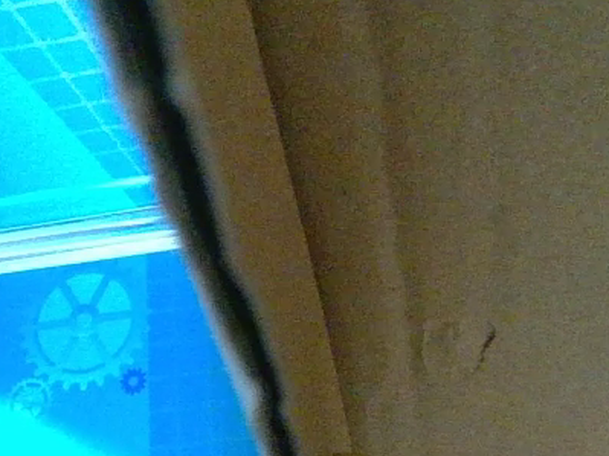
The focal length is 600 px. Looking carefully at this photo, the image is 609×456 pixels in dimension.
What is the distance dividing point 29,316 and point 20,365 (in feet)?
0.188

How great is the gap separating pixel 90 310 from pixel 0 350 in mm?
113

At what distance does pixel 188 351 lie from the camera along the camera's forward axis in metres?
0.663

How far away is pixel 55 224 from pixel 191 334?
0.684 feet

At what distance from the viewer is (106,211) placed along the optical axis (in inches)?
27.56

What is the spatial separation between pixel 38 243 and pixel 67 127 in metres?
0.216

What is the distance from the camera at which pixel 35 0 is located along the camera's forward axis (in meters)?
0.416

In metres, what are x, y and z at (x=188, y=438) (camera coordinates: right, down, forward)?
(-0.123, 0.225, 0.626)

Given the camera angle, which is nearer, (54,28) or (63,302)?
(54,28)

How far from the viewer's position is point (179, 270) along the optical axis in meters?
0.701

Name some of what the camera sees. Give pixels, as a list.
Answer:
- paper box (563, 200)

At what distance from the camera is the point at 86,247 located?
27.83 inches

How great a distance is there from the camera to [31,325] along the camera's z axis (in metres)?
0.696

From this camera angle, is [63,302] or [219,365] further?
[63,302]

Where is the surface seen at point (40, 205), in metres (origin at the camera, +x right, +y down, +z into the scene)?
(-0.293, -0.025, 0.672)

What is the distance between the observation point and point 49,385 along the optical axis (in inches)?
26.25

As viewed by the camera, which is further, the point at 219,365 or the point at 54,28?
the point at 219,365

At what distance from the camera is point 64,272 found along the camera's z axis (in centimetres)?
71.8
